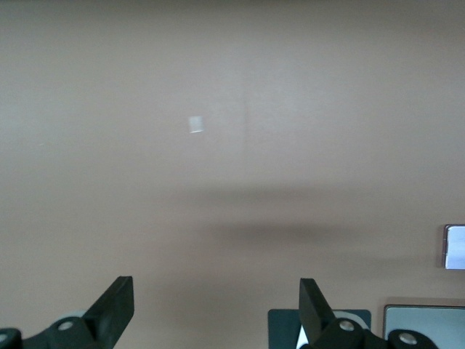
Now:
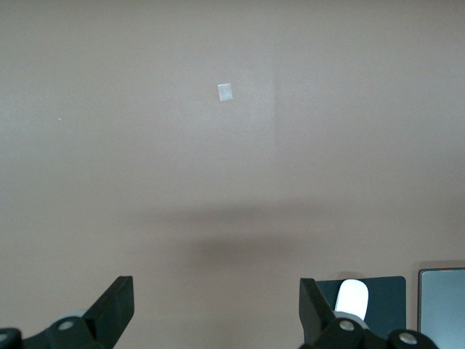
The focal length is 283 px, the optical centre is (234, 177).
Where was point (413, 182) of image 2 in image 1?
[381, 219]
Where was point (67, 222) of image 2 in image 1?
[50, 239]
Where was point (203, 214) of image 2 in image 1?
[174, 239]
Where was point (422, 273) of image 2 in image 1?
[387, 309]
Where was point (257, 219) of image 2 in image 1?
[225, 247]
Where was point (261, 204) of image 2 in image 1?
[229, 233]
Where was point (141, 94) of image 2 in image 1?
[117, 123]
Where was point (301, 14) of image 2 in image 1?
[273, 49]
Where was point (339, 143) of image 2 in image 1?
[308, 177]
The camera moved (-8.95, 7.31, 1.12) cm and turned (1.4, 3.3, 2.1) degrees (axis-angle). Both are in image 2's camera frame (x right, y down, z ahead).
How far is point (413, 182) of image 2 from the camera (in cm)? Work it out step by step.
Same point in image 1: (381, 219)
Lens distortion: small
With the camera's turn undone = (381, 219) rotated by (-1.4, -3.3, -2.1) degrees = (363, 220)
Shift in x = 363 − 413 = -50 px
Pixels from centre = 363 − 234 = 129 px
Depth = (focal length × move right − pixels from centre × move ahead) ÷ shift = (283 × (-8.95) − 129 × 1.12) ÷ (-50) = (-2532.85 − 144.48) ÷ (-50) = -2677.33 ÷ (-50) = 53.5 cm
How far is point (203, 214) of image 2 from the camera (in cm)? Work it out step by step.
Same point in image 1: (174, 239)
Lens distortion: small
With the camera's turn undone = (174, 239) rotated by (-1.4, -3.3, -2.1) degrees = (159, 250)
Shift in x = 159 − 203 = -44 px
Pixels from centre = 159 − 234 = -75 px
Depth = (focal length × move right − pixels from centre × move ahead) ÷ shift = (283 × (-8.95) − (-75) × 1.12) ÷ (-44) = (-2532.85 − (-84)) ÷ (-44) = -2448.85 ÷ (-44) = 55.7 cm
